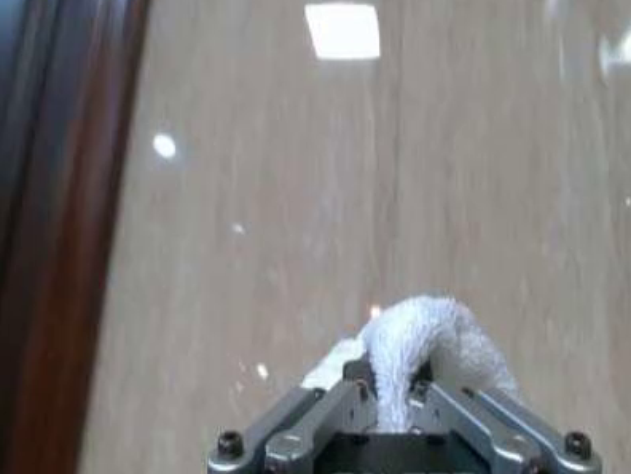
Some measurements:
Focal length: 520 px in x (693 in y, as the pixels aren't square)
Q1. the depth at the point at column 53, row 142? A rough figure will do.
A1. The camera is 17 inches from the point at column 53, row 142.

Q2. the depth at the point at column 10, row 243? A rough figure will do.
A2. The camera is 16 inches from the point at column 10, row 243.

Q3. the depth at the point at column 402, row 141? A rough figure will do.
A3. The camera is 17 inches from the point at column 402, row 141.

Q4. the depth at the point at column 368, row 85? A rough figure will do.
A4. The camera is 18 inches from the point at column 368, row 85.

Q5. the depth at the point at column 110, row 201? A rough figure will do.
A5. The camera is 18 inches from the point at column 110, row 201.

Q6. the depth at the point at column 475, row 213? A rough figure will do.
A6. The camera is 16 inches from the point at column 475, row 213.

